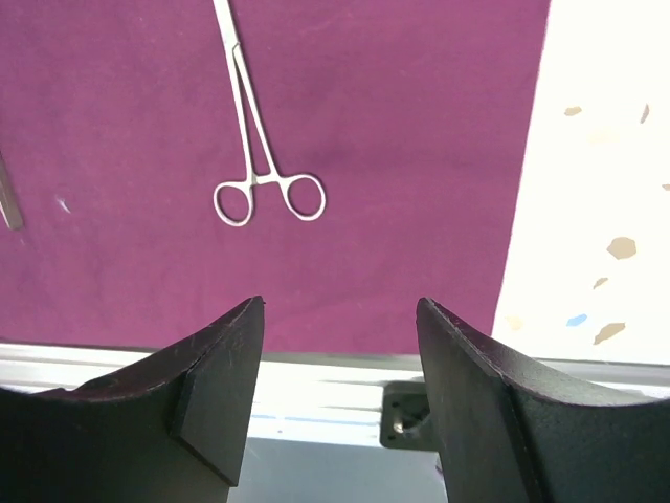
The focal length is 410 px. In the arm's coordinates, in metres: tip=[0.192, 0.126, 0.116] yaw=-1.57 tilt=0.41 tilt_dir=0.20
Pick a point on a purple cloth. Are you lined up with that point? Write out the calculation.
Purple cloth: at (399, 100)
Going straight down, the gripper lands at: (356, 205)
Offset right in the image ~ 0.021 m
Offset up in the image ~ 0.060 m
Image right, in the arm's axes = (cos(yaw), sin(yaw)) = (cos(-1.57), sin(-1.57)) = (0.001, -1.000)
Image up, in the arm's axes = (-sin(yaw), cos(yaw)) = (1.000, 0.001)
Move = offset right * image right + offset up * image up = 0.021 * (0.001, -1.000) + 0.060 * (1.000, 0.001) = (0.060, -0.021) m
New position = tip + move = (0.192, 0.126) + (0.060, -0.021) = (0.252, 0.105) m
Distance to move = sqrt(0.060**2 + (-0.021)**2) = 0.064 m
Lined up (within 0.02 m)? 0.064 >= 0.02, so no
